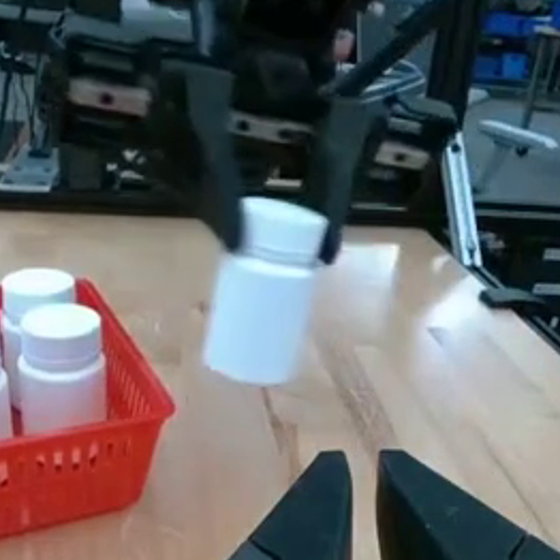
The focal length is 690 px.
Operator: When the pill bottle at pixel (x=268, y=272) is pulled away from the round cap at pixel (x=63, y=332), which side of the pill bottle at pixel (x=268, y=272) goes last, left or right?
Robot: left
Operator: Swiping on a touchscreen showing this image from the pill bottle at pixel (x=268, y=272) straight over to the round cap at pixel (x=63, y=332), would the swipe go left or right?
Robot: left
